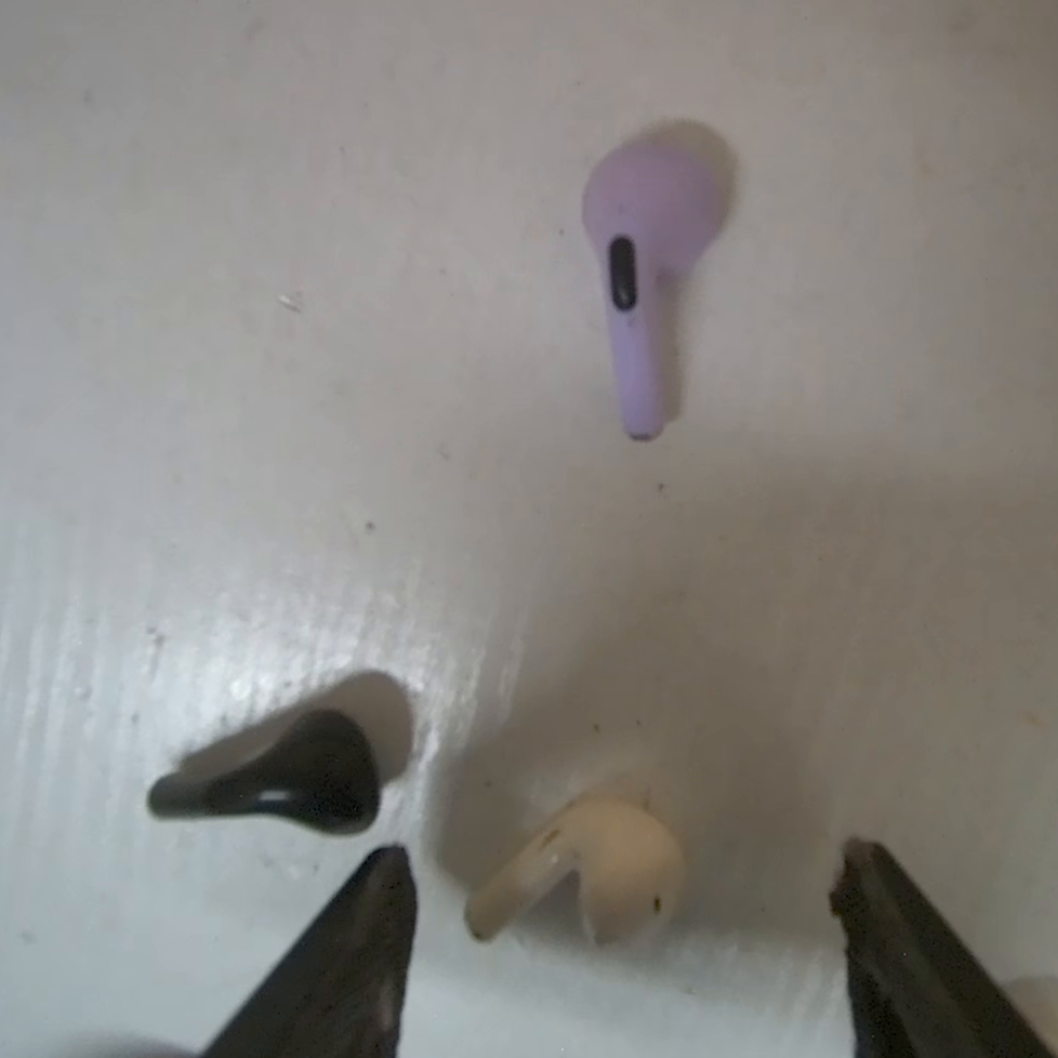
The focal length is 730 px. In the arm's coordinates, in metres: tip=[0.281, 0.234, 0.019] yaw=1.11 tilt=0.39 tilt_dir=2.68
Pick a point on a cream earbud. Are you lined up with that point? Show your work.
Cream earbud: at (605, 841)
Where the gripper would land: (620, 846)
Offset right in the picture: about -0.002 m
Offset up in the picture: about 0.000 m
Picture right, in the arm's axes = (cos(yaw), sin(yaw)) = (cos(1.11), sin(1.11)) = (0.445, 0.896)
Picture up, in the arm's axes = (-sin(yaw), cos(yaw)) = (-0.896, 0.445)
Move = offset right * picture right + offset up * picture up = -0.002 * (0.445, 0.896) + 0.000 * (-0.896, 0.445) = (-0.001, -0.002) m
New position = tip + move = (0.281, 0.234) + (-0.001, -0.002) = (0.280, 0.232) m
Length of the move = sqrt((-0.001)^2 + (-0.002)^2) = 0.002 m
Lined up (within 0.02 m)? 0.002 < 0.02, so yes
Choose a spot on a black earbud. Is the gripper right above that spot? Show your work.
Black earbud: at (309, 782)
Where the gripper would land: (620, 846)
Offset right in the picture: about -0.040 m
Offset up in the picture: about 0.014 m
Picture right, in the arm's axes = (cos(yaw), sin(yaw)) = (cos(1.11), sin(1.11)) = (0.445, 0.896)
Picture up, in the arm's axes = (-sin(yaw), cos(yaw)) = (-0.896, 0.445)
Move = offset right * picture right + offset up * picture up = -0.040 * (0.445, 0.896) + 0.014 * (-0.896, 0.445) = (-0.030, -0.030) m
New position = tip + move = (0.281, 0.234) + (-0.030, -0.030) = (0.251, 0.204) m
Length of the move = sqrt((-0.030)^2 + (-0.030)^2) = 0.042 m
Lined up (within 0.02 m)? 0.042 >= 0.02, so no
